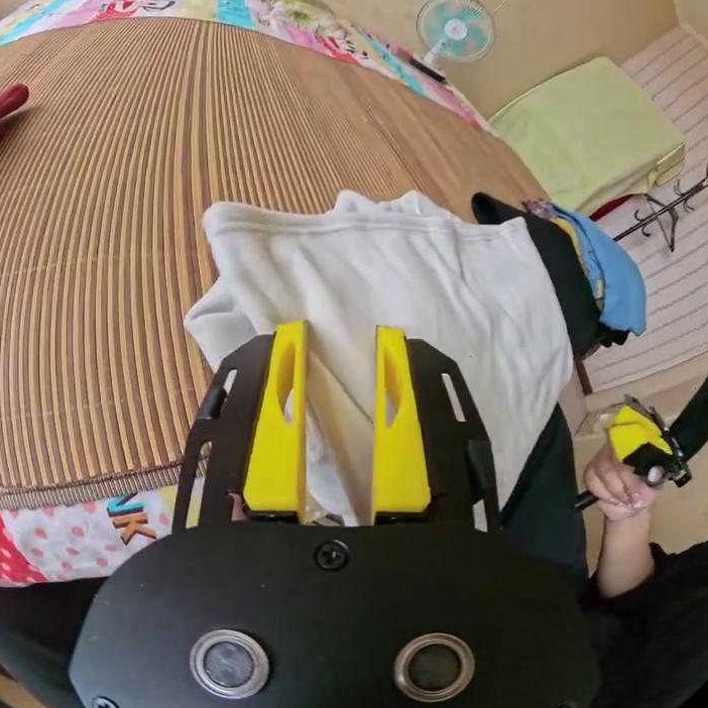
1. In this photo, does point 247,471 lie less than 50 mm from the point the shot was taken from?
no
2. ok so point 187,392 and point 257,143, which one is further away from the camera in this shot
Tell me briefly.
My answer is point 257,143.
3. Does point 269,437 or point 159,353 sit farther from the camera? Tell me briefly.
Point 159,353 is the farther one.
4. Which is further into the scene, point 401,363 or point 194,302? Tell me briefly.
It's point 194,302.
5. Using depth, how far is point 401,363 from point 269,437? Roughly is fine. Tell me briefly.
approx 53 mm
6. I want to know how far point 257,143 is from point 159,353. Roughly is fine. Tell me briefly.
Roughly 233 mm in a straight line.
7. Checking: how far is point 187,392 from point 247,471? Roughly is fine. Tell me briefly.
The distance is about 93 mm.
